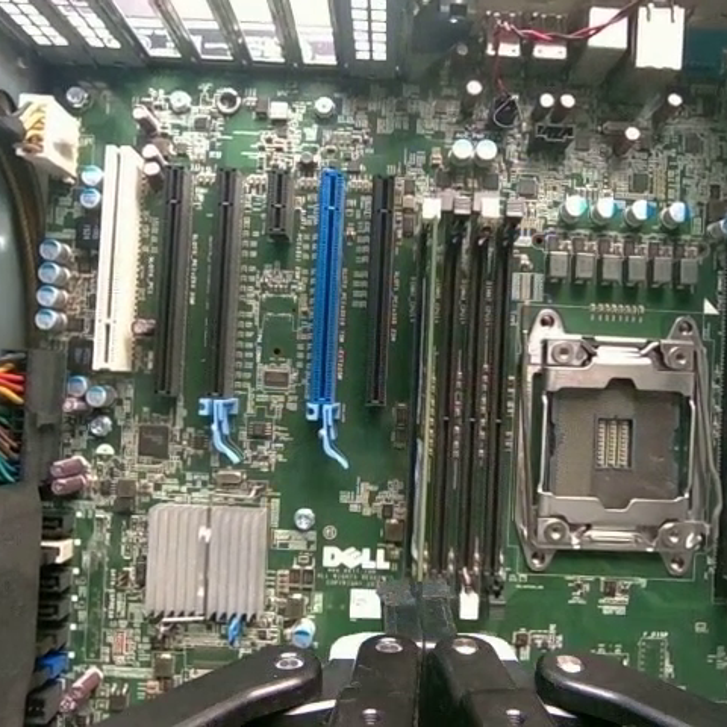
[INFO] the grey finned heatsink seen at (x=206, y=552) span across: 4.5 centimetres.
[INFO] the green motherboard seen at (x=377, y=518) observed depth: 23.9 centimetres.
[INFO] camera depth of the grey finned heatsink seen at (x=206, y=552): 23.2 centimetres.
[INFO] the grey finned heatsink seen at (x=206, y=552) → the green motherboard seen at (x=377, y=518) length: 6.8 centimetres.
